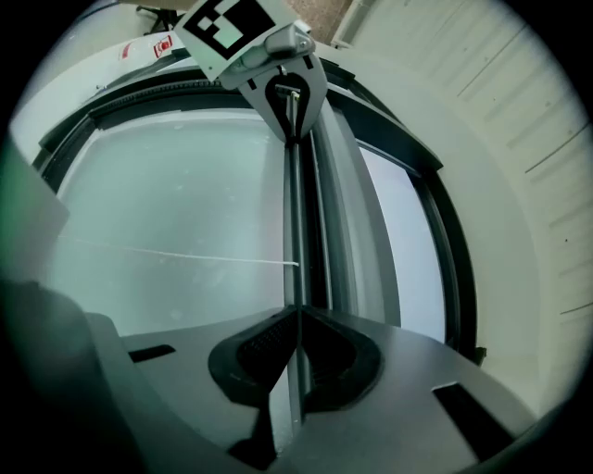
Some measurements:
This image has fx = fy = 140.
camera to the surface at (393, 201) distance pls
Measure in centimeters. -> 40.5
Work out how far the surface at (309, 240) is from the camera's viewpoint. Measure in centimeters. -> 14.2
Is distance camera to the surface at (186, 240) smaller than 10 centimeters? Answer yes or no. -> no
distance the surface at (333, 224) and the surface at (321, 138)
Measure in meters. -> 0.127
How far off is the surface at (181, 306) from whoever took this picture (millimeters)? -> 143
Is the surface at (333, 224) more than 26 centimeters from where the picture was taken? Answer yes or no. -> no
